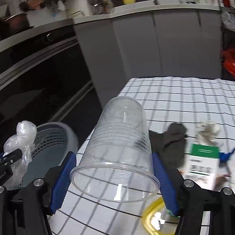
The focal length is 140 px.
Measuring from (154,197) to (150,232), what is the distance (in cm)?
6.5

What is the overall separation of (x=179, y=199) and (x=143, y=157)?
0.04 metres

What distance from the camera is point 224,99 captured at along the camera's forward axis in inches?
13.69

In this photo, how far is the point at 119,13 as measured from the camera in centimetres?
92.1

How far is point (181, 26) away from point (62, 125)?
1.04 m

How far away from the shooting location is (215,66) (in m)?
0.89

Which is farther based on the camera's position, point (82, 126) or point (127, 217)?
point (82, 126)

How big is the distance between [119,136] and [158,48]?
112.9 cm

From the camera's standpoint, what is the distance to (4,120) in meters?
0.40

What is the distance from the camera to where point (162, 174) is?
0.09m

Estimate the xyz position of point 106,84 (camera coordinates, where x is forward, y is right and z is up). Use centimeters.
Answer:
(102.6, -7.7, 24.2)

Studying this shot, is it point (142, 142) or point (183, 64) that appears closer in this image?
point (142, 142)

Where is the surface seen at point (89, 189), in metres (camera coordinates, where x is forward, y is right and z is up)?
(0.121, -0.026, -0.069)

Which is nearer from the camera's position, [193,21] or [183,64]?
[193,21]

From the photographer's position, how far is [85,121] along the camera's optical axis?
0.83 meters

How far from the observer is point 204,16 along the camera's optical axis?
680 millimetres

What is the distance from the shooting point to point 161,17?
0.83 m
